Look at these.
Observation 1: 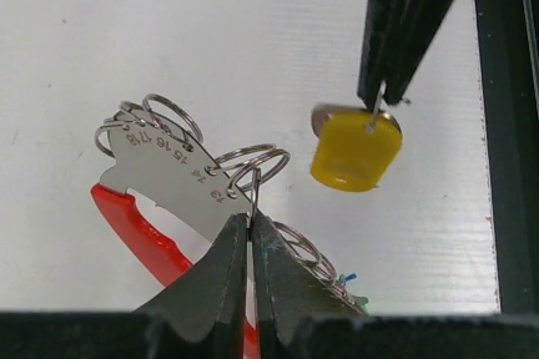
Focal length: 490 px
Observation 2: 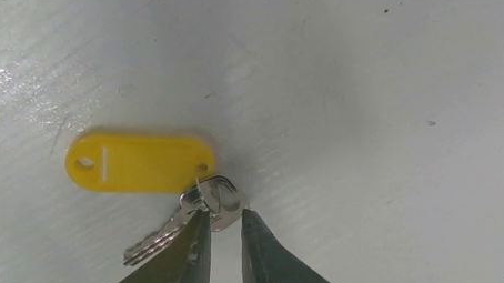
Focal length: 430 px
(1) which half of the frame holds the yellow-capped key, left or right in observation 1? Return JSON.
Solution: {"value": "right"}
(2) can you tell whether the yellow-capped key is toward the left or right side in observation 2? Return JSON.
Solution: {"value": "left"}
